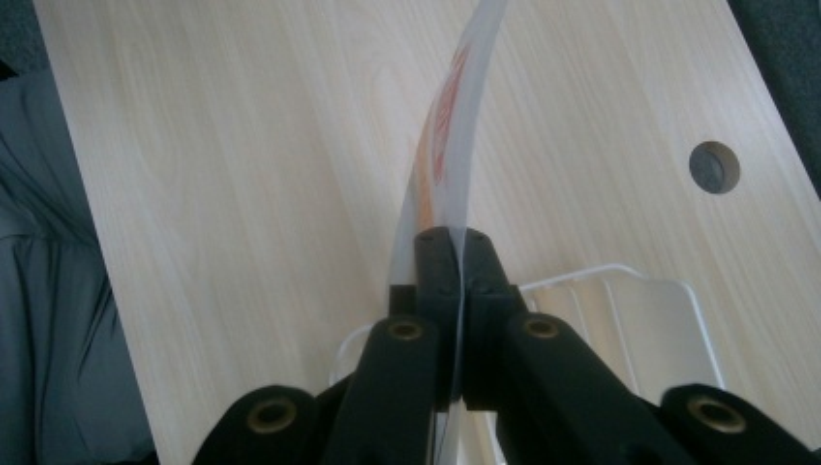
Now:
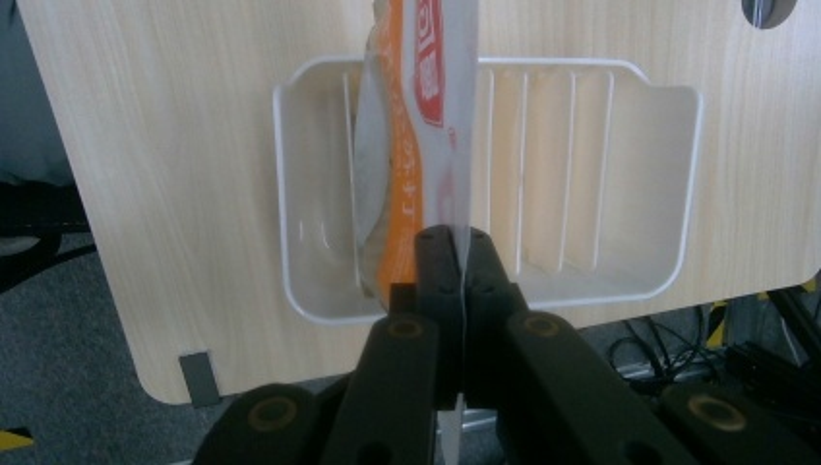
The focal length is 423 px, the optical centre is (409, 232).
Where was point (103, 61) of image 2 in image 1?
[185, 361]
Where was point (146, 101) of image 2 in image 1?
[219, 386]
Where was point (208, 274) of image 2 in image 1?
out of view
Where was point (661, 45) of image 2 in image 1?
[641, 229]
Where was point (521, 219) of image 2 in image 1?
hidden
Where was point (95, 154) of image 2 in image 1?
[179, 443]
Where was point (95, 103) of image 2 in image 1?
[179, 398]
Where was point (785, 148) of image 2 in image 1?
[798, 283]
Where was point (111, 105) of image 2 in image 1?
[192, 396]
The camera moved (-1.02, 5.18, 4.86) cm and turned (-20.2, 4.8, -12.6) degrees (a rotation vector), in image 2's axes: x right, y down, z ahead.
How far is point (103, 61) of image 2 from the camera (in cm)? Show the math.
In image 1: (185, 361)
Lens distortion: small
Without the rotation = (185, 361) rotated by (20.2, -4.8, 12.6) degrees = (136, 155)
Shift in y = 155 - 61 = 94 px
Pixels from centre = 155 - 232 = -77 px
Depth = (focal length * move down - pixels from centre * move ahead) / shift = (423 * 5.18 - (-77) * 4.86) / 94 = (2191.14 - (-374.22)) / 94 = 2565.36 / 94 = 27.3 cm
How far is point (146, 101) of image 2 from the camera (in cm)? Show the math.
In image 1: (219, 386)
Lens distortion: small
Without the rotation = (219, 386) rotated by (20.2, -4.8, 12.6) degrees = (172, 187)
Shift in y = 187 - 101 = 86 px
Pixels from centre = 187 - 232 = -45 px
Depth = (focal length * move down - pixels from centre * move ahead) / shift = (423 * 5.18 - (-45) * 4.86) / 86 = (2191.14 - (-218.7)) / 86 = 2409.84 / 86 = 28.0 cm
